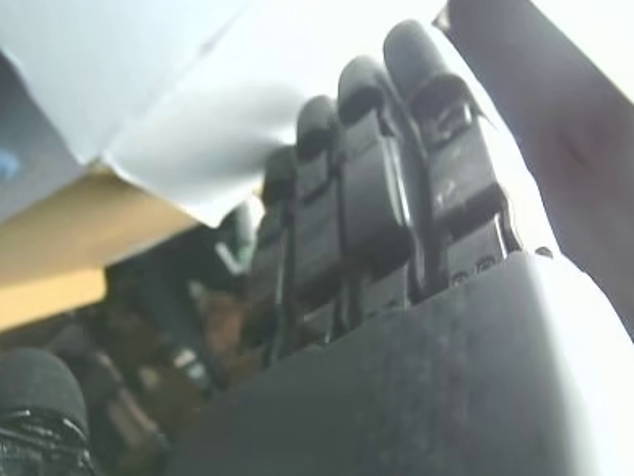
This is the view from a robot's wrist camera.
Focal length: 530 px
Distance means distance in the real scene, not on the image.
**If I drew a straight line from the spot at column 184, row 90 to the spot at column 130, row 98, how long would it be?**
0.7in.

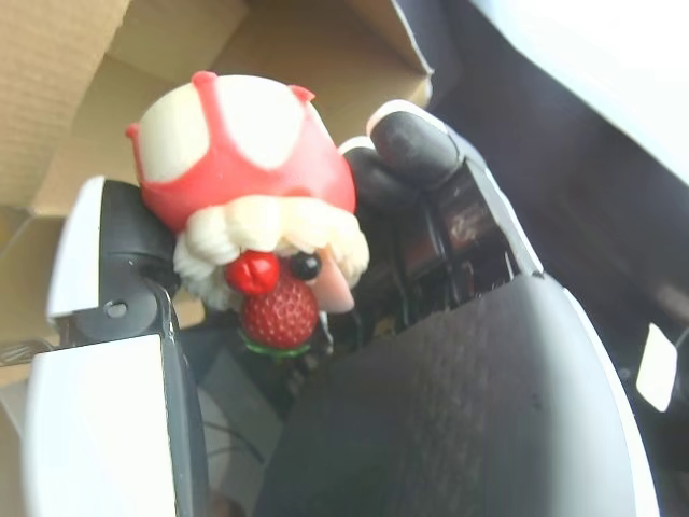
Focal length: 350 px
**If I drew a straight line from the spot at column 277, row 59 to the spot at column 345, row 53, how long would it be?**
2.4in.

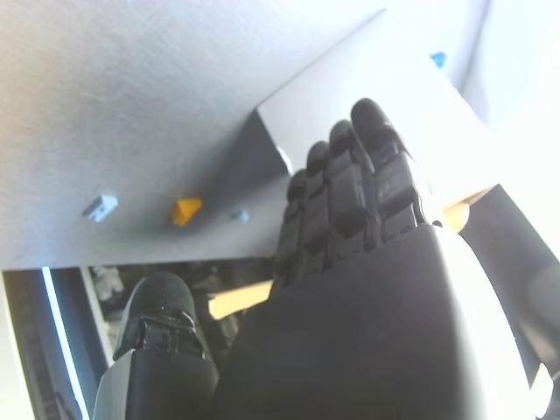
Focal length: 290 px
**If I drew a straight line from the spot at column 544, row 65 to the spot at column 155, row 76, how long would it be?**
14.7in.

